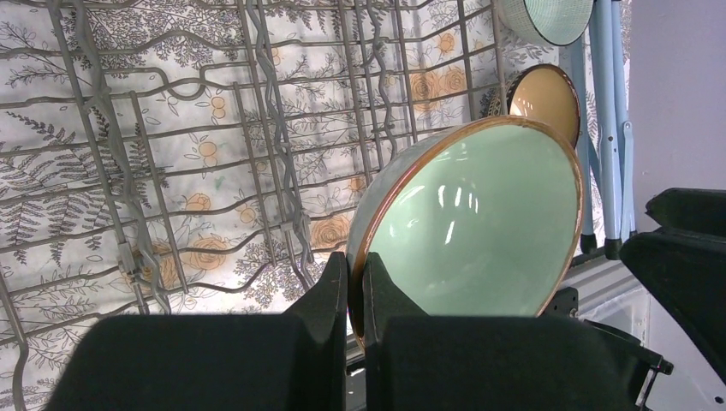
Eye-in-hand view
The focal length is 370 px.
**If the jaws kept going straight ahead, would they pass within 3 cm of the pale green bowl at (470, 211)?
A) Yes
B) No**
B) No

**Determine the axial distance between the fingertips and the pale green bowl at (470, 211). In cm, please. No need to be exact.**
4 cm

